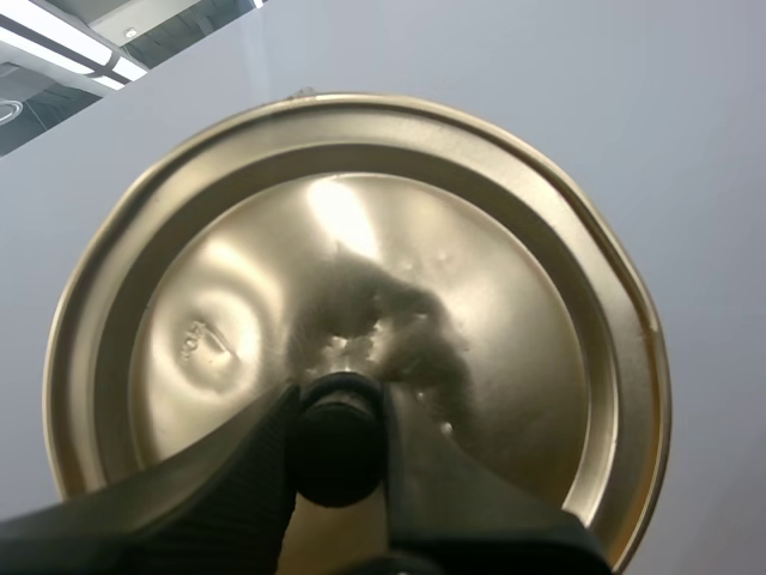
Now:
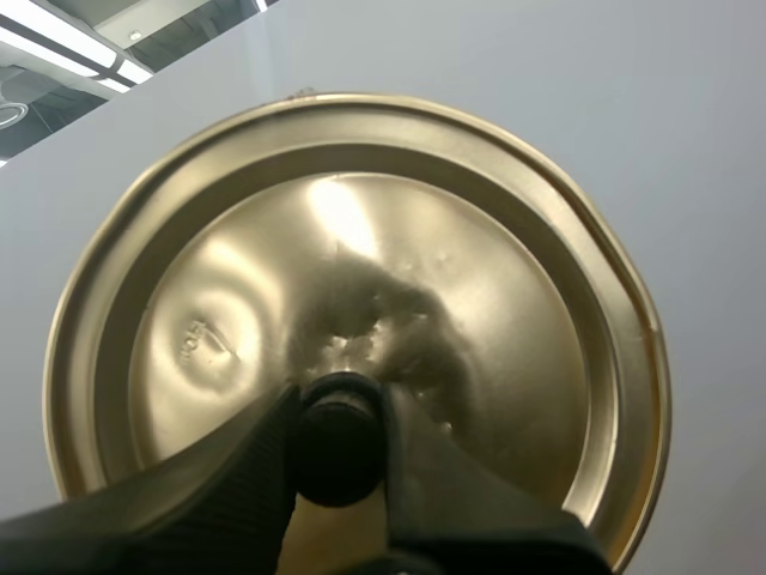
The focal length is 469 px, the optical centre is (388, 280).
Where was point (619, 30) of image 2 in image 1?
[613, 26]
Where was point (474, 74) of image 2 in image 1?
[469, 71]
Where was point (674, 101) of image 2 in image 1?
[668, 97]
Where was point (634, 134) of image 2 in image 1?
[629, 130]
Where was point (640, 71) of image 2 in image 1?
[635, 67]
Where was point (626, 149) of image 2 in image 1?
[621, 145]
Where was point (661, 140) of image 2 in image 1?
[655, 136]
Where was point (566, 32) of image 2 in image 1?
[561, 29]
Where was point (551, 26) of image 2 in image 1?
[546, 23]
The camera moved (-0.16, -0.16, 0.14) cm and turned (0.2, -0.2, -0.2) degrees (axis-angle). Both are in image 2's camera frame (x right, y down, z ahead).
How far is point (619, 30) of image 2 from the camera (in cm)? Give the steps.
Same point in image 1: (613, 26)
Lens distortion: small
Corrected for the turn = (613, 26) rotated by (-0.2, 0.2, 0.2) degrees = (615, 28)
Disparity in x = 615 - 619 = -4 px, too small to triangulate
Estimated depth ~ 39.2 cm
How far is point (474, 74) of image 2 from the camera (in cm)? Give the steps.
Same point in image 1: (469, 71)
Lens distortion: small
Corrected for the turn = (469, 71) rotated by (-0.2, 0.2, 0.2) degrees = (471, 73)
Disparity in x = 471 - 474 = -3 px, too small to triangulate
Estimated depth ~ 40.1 cm
